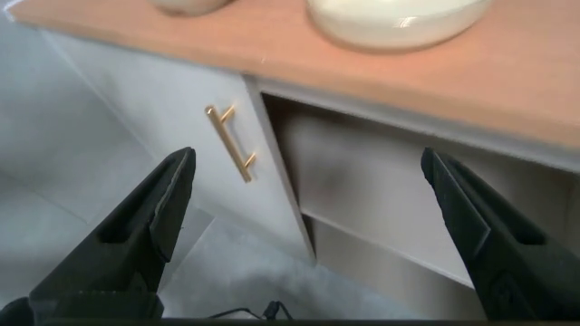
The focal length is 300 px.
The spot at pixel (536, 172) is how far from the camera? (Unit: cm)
50.0 centimetres from the camera.

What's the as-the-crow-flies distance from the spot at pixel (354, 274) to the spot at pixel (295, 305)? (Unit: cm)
The distance is about 24.0 centimetres.

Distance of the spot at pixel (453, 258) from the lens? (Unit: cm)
The camera is 44.8 centimetres from the spot at pixel (453, 258).

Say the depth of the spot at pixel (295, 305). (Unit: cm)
That's 85.3 centimetres.

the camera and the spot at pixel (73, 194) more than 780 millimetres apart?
Nope

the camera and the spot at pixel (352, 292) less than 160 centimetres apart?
Yep

